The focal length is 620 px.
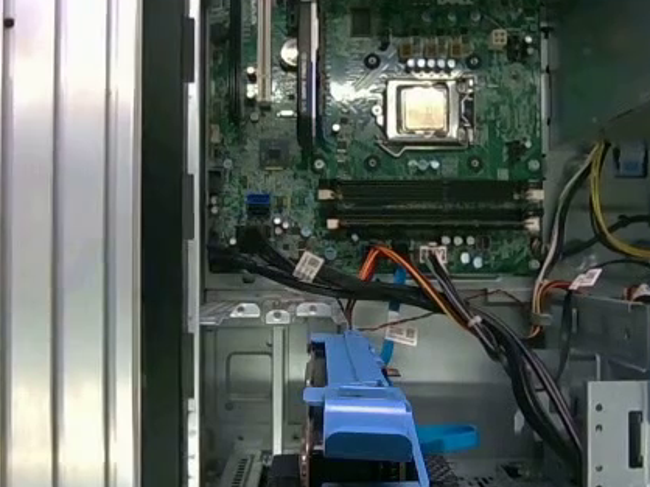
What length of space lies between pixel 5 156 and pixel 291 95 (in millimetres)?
225

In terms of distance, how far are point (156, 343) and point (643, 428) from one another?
24.4 centimetres

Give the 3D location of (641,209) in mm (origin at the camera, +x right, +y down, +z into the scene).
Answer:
(239, -26, 467)

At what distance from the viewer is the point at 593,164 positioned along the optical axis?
1.450 ft

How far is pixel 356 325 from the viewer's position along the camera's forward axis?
1.331 feet

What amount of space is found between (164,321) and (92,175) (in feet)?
0.731

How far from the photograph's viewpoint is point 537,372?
14.88 inches

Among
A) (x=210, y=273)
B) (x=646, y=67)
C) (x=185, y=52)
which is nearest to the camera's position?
(x=185, y=52)

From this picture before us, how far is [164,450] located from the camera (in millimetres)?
289

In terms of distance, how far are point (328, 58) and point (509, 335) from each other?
234mm

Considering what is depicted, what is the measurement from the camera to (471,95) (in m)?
0.454

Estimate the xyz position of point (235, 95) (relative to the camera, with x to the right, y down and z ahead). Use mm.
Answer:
(-66, -108, 451)

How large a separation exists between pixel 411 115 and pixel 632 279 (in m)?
0.200

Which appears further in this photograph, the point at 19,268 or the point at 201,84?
the point at 19,268

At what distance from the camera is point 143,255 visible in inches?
11.47

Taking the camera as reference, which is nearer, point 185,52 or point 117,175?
point 185,52

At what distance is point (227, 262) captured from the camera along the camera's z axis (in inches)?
16.89

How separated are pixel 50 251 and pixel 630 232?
17.31 inches

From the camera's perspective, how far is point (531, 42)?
0.455 metres

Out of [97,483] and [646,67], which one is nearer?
[646,67]

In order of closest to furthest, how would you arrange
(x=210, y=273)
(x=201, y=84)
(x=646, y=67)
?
(x=646, y=67) → (x=201, y=84) → (x=210, y=273)

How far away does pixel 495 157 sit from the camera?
1.497 feet

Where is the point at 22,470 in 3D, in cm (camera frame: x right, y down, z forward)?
(-23.0, 17.2, 45.9)
